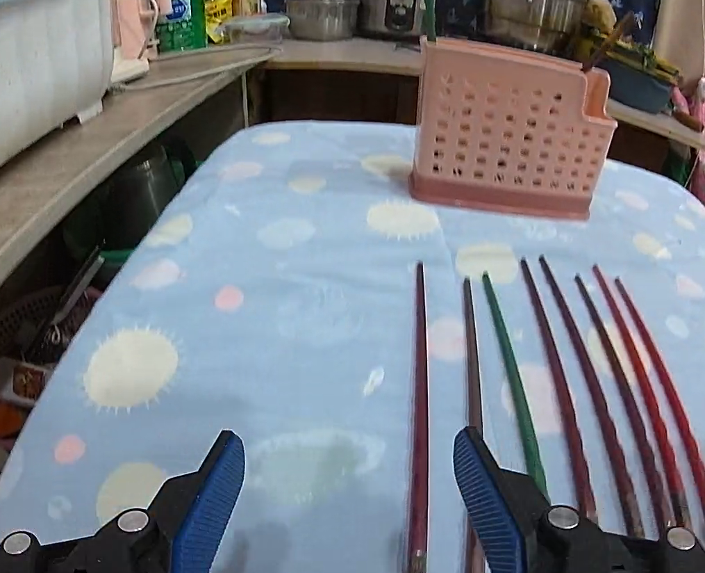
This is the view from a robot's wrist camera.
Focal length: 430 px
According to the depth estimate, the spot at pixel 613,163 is 52.0 centimetres from the camera.
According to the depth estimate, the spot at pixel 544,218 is 37.4 centimetres from the camera.
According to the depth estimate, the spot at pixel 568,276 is 30.7 centimetres from the camera.
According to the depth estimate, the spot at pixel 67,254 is 60.2 centimetres from the camera.
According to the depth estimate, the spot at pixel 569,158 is 34.2 centimetres from the camera.
